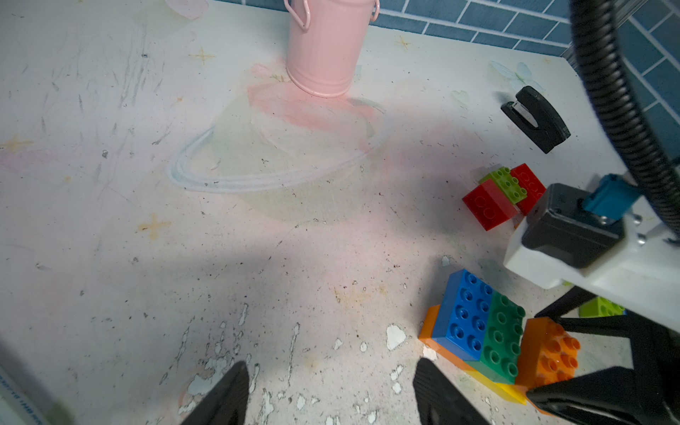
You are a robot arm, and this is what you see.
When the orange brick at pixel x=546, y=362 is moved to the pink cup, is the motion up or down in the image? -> up
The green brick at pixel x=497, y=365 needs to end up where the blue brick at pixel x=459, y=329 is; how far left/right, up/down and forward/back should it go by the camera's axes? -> 0.029 m to the left, then 0.025 m up, then 0.002 m forward
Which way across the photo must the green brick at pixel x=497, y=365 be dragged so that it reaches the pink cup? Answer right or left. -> left
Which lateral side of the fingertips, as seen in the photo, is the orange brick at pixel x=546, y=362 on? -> right
